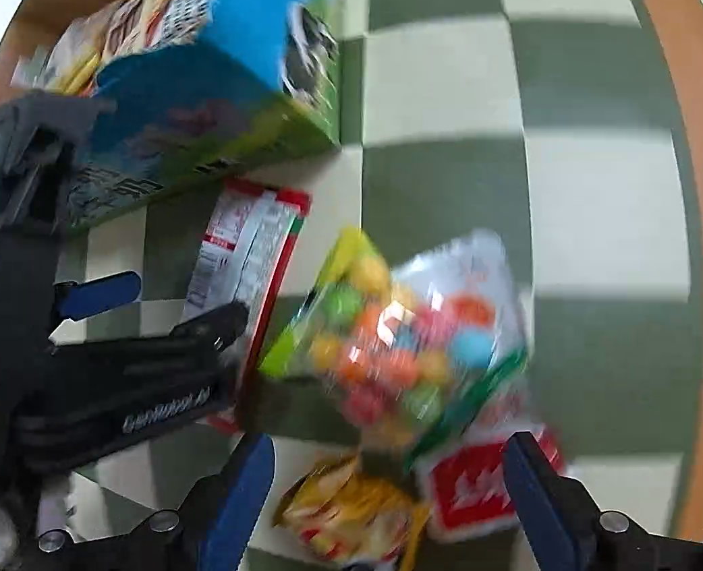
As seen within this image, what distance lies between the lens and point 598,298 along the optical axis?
133mm

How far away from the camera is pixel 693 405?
11.3 cm

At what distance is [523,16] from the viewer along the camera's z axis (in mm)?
151

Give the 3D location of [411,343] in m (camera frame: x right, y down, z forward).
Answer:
(0.019, 0.018, 0.131)

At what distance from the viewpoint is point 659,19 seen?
0.123m

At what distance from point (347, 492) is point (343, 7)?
0.788ft

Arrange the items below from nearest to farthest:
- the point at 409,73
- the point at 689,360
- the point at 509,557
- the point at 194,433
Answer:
the point at 689,360, the point at 509,557, the point at 409,73, the point at 194,433

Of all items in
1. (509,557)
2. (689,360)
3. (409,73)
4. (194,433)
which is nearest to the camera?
(689,360)

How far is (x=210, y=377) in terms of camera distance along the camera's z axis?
0.149 m

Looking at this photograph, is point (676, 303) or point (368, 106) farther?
point (368, 106)

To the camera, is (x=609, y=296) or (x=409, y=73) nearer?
(x=609, y=296)

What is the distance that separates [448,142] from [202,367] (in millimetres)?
130

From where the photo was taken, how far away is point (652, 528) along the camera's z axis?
0.113 metres

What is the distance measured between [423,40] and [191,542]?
204 mm

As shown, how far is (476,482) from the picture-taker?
14.2 centimetres

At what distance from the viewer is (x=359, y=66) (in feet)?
0.591

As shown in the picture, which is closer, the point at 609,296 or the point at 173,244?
the point at 609,296

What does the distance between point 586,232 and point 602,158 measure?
0.104ft

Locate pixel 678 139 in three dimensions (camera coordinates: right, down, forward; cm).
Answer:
(12.9, -6.4, 12.2)

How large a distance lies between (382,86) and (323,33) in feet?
0.132

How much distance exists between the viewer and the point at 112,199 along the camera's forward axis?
0.215m

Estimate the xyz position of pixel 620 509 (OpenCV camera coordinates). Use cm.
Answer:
(10.5, 8.6, 12.0)

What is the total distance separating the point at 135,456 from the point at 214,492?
7.59 inches
